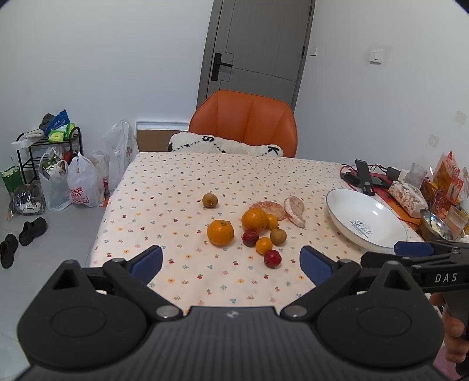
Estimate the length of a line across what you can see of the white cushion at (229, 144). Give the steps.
Physical span ≈ 46.2 cm
Endpoints: (169, 141), (279, 147)
Span in pixels = √((279 − 169)² + (147 − 141)²) = 110 px
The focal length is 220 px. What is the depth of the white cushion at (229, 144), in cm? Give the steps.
Distance = focal length × physical span / span in pixels = 220 × 46.2 / 110 = 92.4 cm
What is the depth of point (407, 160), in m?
0.84
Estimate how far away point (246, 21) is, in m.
1.34
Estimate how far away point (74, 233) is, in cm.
115.7
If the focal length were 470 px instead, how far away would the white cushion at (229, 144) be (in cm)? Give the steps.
Distance = focal length × physical span / span in pixels = 470 × 46.2 / 110 = 197.4 cm
